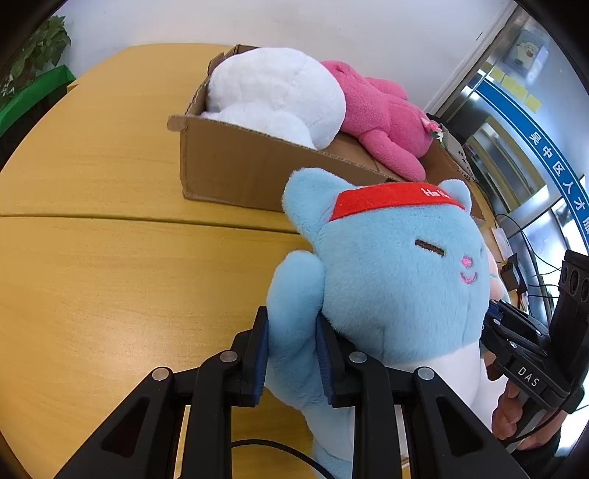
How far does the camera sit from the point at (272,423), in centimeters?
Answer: 13.4 cm
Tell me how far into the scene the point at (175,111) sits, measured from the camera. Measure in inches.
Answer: 9.8 in
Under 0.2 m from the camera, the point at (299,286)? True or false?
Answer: true
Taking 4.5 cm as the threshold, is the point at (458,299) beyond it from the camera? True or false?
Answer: true
